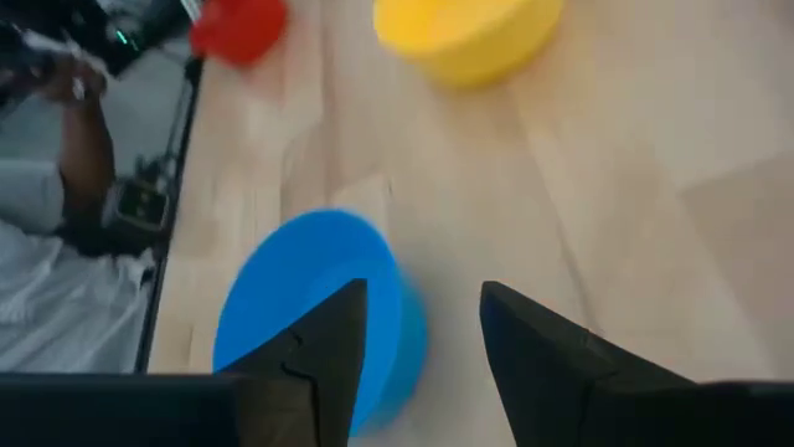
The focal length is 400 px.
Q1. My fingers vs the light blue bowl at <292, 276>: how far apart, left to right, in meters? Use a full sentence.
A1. I need to move sideways to line up with the light blue bowl at <292, 276>, and the move is 0.071 m left.

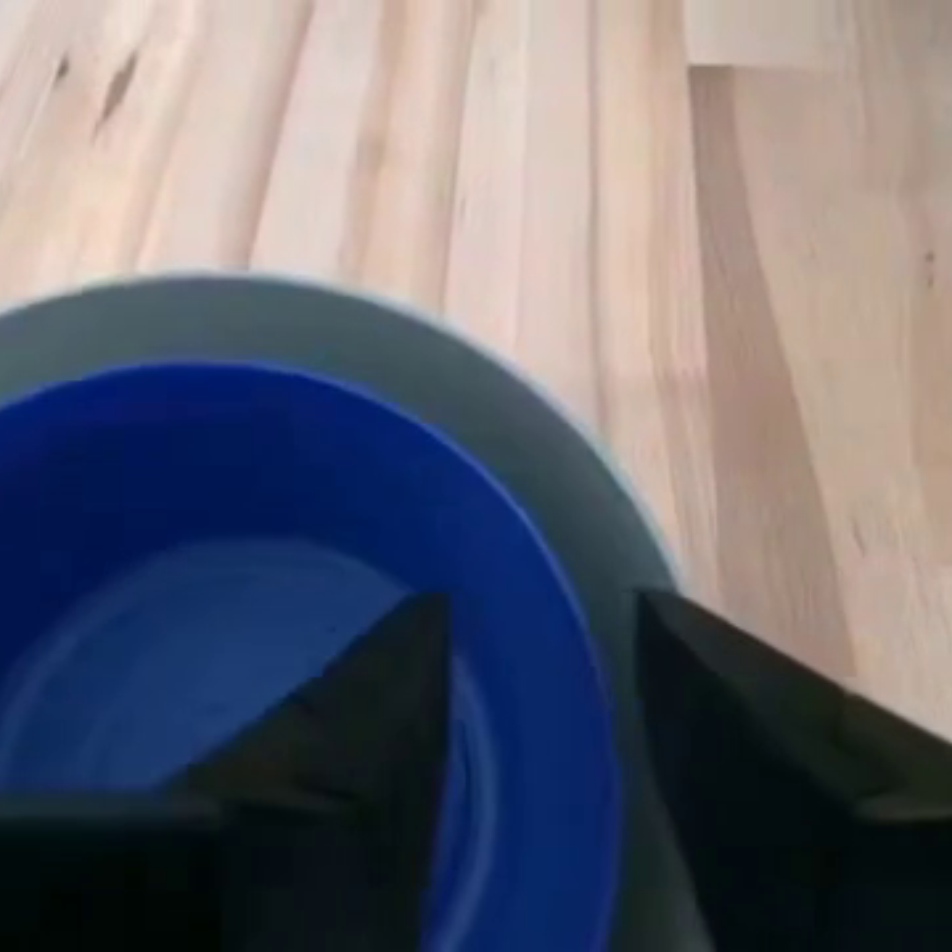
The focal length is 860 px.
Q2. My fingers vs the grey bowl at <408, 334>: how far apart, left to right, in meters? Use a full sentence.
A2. I need to move sideways to line up with the grey bowl at <408, 334>, and the move is 0.022 m left.

